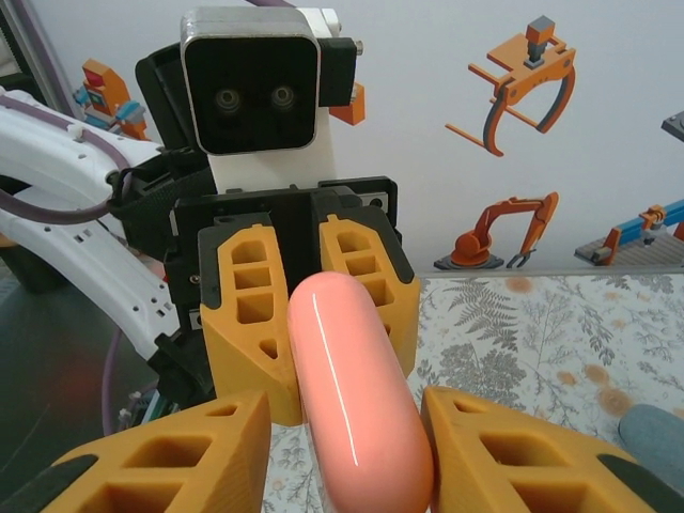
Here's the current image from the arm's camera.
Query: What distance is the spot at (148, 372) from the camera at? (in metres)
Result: 0.569
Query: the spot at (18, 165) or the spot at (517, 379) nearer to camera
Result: spot at (18, 165)
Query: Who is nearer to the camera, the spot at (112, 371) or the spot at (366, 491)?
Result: spot at (366, 491)
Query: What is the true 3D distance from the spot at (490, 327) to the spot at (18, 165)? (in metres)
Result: 0.565
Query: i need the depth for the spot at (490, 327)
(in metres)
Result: 0.598
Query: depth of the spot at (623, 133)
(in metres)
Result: 0.609
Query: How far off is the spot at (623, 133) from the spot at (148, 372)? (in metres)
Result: 0.755
